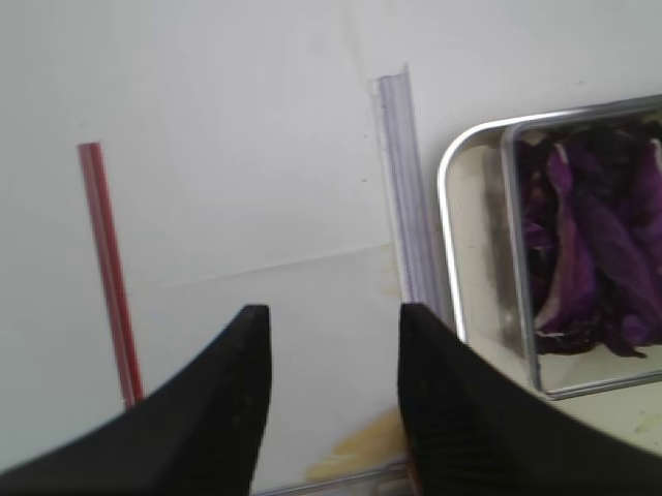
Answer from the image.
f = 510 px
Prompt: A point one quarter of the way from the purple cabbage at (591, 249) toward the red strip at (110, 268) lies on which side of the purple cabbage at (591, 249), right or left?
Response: left

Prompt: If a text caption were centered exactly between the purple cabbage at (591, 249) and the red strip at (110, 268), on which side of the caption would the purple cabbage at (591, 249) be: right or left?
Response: right

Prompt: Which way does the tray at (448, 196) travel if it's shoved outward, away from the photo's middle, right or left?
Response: right

